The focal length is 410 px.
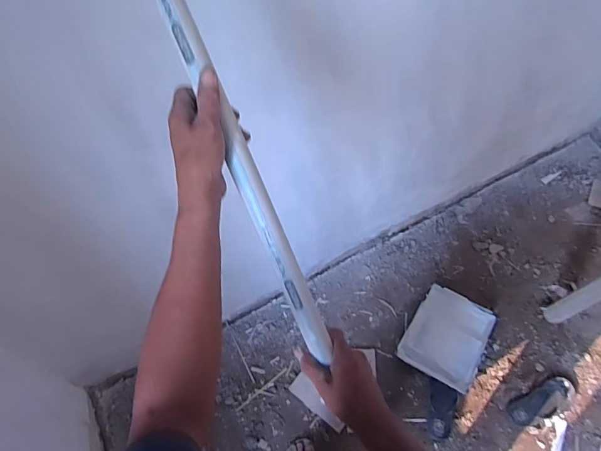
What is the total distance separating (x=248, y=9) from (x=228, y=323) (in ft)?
3.80

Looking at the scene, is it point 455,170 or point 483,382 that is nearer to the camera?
point 483,382

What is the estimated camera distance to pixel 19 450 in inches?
37.12

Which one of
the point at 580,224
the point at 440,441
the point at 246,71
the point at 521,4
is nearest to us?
the point at 246,71

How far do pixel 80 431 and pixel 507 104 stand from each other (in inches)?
67.13

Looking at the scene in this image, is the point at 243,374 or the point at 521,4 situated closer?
the point at 521,4

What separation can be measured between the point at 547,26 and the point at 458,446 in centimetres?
136.0

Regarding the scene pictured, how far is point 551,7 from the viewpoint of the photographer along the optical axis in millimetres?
1168

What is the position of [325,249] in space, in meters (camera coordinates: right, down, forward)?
(0.096, 0.094, 1.574)

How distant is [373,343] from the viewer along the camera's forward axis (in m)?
1.56

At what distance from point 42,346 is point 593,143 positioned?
2.49 metres

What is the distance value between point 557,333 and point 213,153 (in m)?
1.65

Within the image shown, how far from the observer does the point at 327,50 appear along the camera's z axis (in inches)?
35.73

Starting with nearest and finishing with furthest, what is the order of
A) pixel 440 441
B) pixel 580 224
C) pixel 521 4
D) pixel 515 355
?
1. pixel 521 4
2. pixel 440 441
3. pixel 515 355
4. pixel 580 224

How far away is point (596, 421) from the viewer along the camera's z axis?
1.40m

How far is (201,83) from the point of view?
17.23 inches

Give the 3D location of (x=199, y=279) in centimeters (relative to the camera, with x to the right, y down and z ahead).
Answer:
(-10.6, 5.6, 42.7)

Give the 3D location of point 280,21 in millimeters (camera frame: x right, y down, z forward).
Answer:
(-38, -393, 783)

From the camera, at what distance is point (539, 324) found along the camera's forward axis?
1590mm

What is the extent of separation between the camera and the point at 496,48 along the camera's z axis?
3.870ft

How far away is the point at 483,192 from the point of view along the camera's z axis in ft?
6.36

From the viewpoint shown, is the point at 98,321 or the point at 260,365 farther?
the point at 260,365

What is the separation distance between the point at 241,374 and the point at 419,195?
0.99 meters
